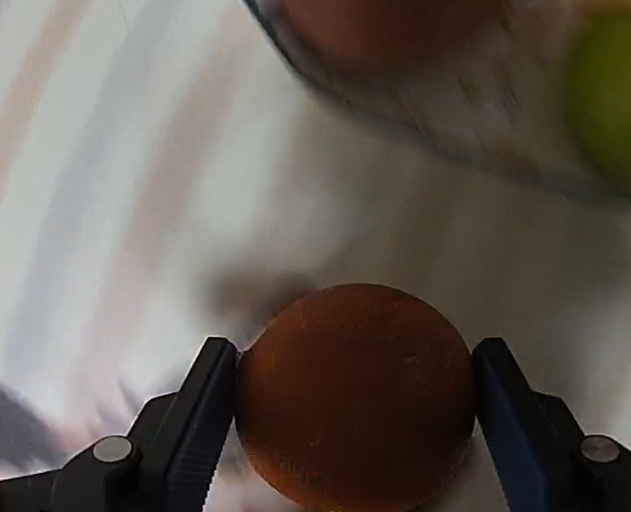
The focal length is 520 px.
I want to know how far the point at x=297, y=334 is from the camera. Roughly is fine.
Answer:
0.11m
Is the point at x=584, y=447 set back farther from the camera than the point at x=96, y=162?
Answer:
No
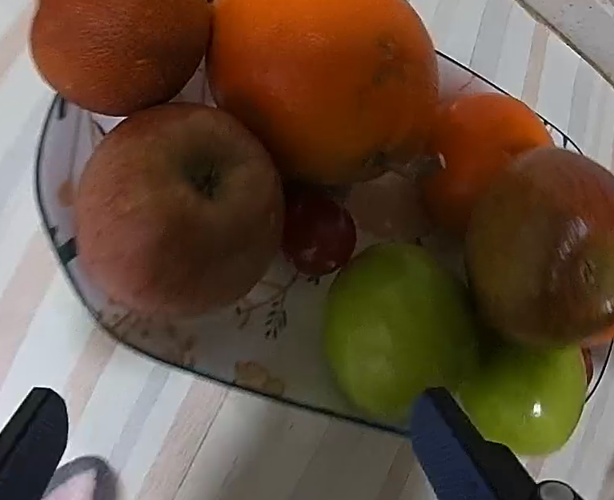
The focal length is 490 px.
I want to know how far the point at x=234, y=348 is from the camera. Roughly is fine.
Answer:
0.17m
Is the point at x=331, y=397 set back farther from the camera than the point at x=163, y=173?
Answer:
Yes
